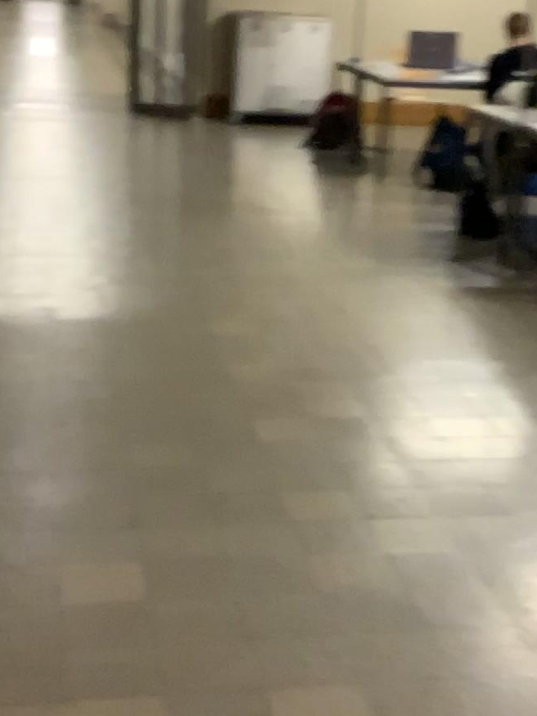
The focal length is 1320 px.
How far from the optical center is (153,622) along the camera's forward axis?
2.86 m

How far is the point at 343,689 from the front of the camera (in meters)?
2.64

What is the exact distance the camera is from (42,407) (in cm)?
410

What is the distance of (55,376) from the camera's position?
438cm

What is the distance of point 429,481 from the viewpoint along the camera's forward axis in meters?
3.72

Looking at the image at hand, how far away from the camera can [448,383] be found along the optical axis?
180 inches

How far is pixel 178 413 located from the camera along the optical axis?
13.5 ft
